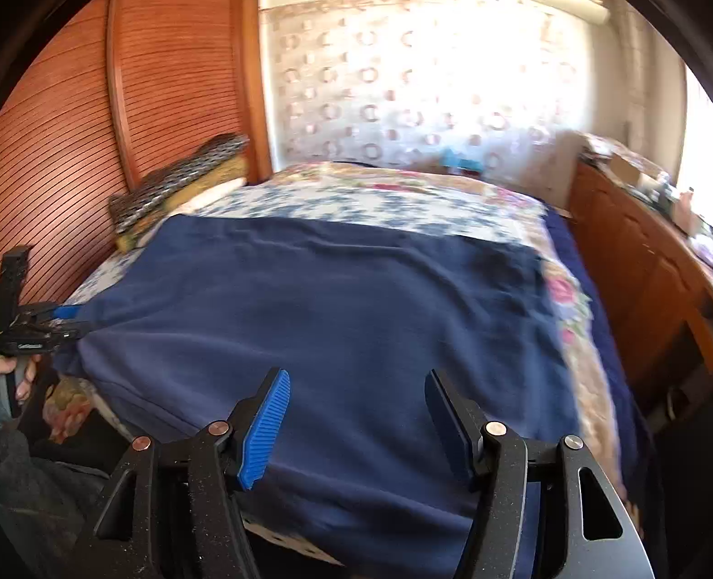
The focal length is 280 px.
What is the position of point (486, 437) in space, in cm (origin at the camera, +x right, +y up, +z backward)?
(3.7, -4.2, -6.7)

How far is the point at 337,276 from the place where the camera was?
0.249 metres

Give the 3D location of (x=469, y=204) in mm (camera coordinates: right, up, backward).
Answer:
(169, 129, -387)

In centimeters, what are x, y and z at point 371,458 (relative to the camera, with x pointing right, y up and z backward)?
(0.8, -8.9, -12.9)

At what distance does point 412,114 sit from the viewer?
1.684m

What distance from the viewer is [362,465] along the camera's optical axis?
0.127m

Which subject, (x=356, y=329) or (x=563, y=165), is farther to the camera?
(x=563, y=165)

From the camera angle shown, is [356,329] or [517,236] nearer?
[356,329]

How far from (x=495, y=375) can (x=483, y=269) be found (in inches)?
5.10

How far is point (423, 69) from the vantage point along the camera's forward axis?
1.442 meters

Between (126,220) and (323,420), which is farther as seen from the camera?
(126,220)

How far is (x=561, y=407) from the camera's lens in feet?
0.454

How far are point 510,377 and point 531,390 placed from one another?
18 mm

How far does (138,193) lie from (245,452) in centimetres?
51.2

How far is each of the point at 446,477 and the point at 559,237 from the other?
111.3cm

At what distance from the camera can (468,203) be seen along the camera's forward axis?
1.279ft

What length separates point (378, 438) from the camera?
13.7 centimetres

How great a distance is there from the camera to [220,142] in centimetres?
45.7

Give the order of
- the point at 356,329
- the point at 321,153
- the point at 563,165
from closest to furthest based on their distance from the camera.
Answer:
the point at 356,329 < the point at 563,165 < the point at 321,153

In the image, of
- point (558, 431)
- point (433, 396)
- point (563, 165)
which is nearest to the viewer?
point (433, 396)

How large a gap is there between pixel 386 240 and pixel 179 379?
0.761 ft

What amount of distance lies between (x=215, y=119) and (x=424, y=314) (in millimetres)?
1309

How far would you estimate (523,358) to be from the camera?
6.62 inches
